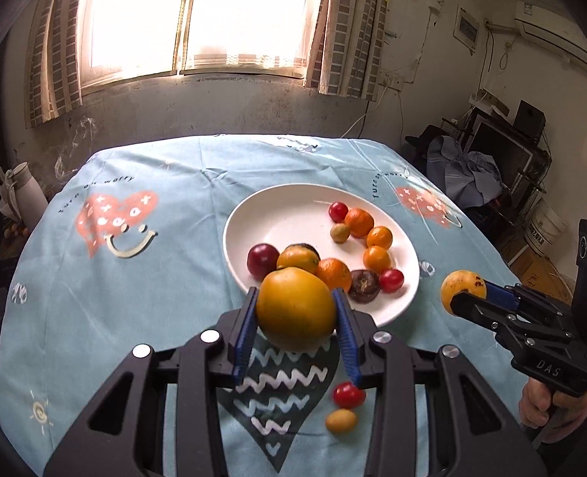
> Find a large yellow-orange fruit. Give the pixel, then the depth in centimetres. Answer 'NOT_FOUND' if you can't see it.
(295, 310), 9 cm
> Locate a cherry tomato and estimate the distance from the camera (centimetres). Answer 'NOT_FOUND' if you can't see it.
(348, 394), 17 cm
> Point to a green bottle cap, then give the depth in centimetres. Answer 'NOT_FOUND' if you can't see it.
NOT_FOUND
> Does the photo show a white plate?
yep
